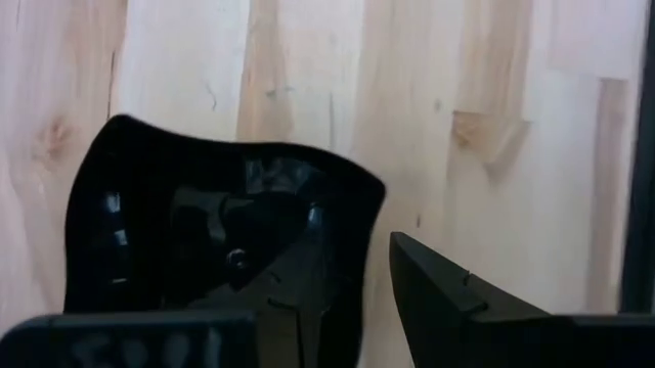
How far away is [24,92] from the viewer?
132 millimetres

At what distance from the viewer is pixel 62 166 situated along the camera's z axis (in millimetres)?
135

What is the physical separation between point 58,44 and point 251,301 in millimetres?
146

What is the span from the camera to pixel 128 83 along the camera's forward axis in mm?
142

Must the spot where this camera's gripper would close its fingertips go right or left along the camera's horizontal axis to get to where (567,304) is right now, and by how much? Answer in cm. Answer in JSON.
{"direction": "right", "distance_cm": 9.9}

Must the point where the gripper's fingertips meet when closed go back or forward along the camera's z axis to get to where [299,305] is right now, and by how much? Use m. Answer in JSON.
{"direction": "back", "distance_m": 0.044}

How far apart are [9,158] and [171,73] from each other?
0.232 ft

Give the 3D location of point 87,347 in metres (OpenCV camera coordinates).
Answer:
(-0.027, 0.018, 0.036)

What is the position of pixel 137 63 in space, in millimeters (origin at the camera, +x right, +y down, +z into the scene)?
(-84, -54, 143)

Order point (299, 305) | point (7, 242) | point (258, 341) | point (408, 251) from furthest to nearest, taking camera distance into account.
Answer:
point (7, 242)
point (408, 251)
point (299, 305)
point (258, 341)

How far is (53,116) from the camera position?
0.134 m

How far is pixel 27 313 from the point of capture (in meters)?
0.131

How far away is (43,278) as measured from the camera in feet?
0.434

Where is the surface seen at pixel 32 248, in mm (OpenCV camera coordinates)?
(-120, 25, 132)

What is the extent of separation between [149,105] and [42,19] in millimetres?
52

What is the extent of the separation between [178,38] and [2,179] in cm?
9.0

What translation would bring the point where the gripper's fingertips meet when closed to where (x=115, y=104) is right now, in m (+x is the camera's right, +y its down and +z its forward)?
(-0.102, -0.054, 0.031)

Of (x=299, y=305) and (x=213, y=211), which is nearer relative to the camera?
(x=299, y=305)

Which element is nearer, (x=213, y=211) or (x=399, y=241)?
(x=399, y=241)

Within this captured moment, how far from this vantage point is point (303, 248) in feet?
0.294

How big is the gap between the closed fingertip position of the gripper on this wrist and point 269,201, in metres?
0.044

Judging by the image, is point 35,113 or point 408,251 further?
point 35,113

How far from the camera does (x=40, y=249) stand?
0.434 ft

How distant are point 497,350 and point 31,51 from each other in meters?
0.186

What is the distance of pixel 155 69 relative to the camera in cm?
14.5

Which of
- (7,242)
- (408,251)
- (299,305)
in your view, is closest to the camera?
(299,305)

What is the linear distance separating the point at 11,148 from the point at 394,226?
15.9cm
